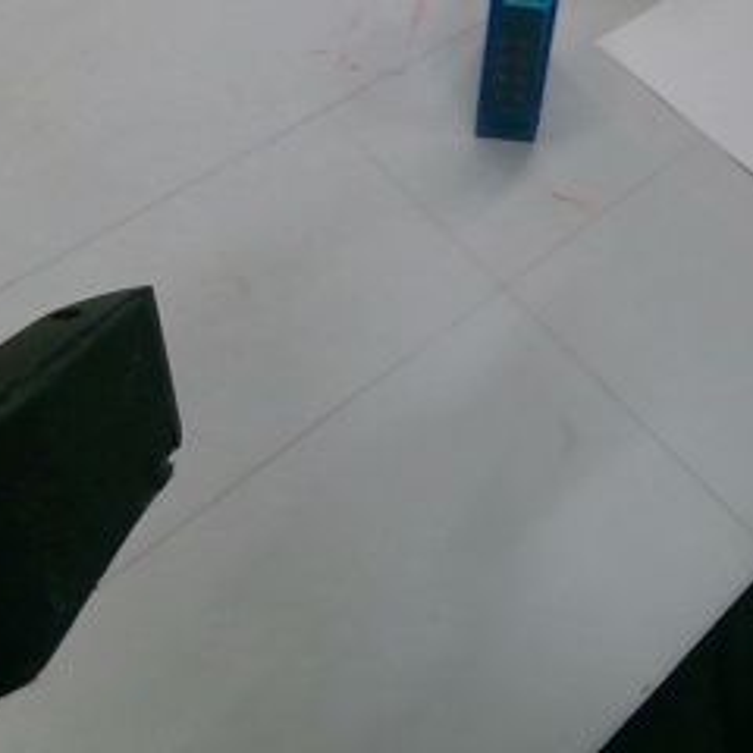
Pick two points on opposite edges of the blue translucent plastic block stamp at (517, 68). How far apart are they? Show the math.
Real span ≈ 1.8 cm
Edges: (486, 64), (545, 72)
Apparent span = sqrt((545 - 486)^2 + (72 - 64)^2) = 60 px
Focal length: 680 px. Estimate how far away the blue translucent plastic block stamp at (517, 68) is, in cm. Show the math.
Depth = focal length * real span / apparent span = 680 * 1.8 / 60 = 20.4 cm
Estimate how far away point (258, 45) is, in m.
0.24
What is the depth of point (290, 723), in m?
0.15
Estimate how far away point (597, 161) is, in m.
0.23
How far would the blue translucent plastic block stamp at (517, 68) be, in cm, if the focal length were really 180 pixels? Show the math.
Depth = focal length * real span / apparent span = 180 * 1.8 / 60 = 5.4 cm
